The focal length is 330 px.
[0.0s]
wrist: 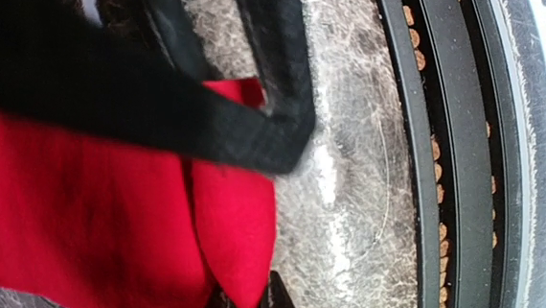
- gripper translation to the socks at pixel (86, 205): left 5.0 cm; up 2.0 cm; forward 1.0 cm
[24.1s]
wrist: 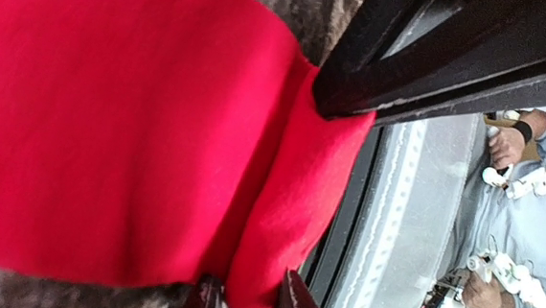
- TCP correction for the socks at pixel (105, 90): left 3.1 cm; up 6.1 cm
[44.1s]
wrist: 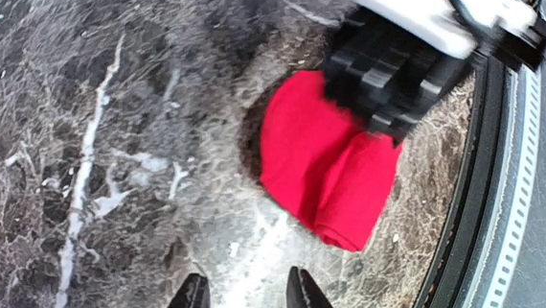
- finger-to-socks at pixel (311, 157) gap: 9.0 cm
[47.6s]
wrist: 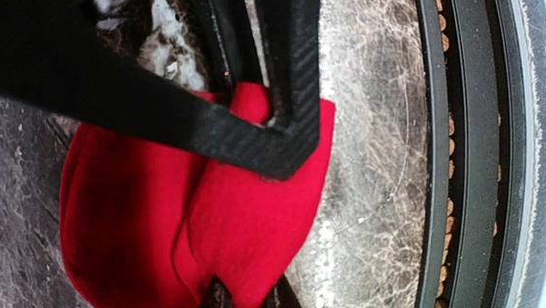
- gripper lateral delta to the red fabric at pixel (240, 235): left 0.2 cm
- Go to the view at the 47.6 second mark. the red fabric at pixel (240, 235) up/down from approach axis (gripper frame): up 2.0 cm
